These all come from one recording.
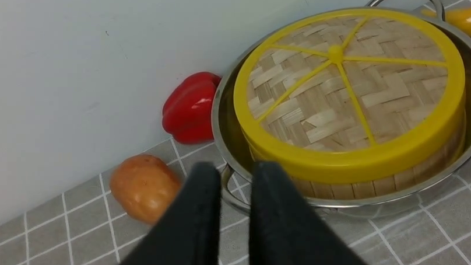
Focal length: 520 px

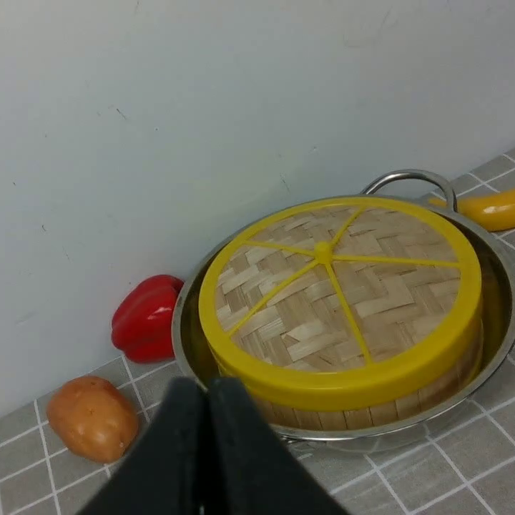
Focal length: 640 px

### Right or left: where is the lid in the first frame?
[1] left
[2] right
2

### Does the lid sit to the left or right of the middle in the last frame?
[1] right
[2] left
1

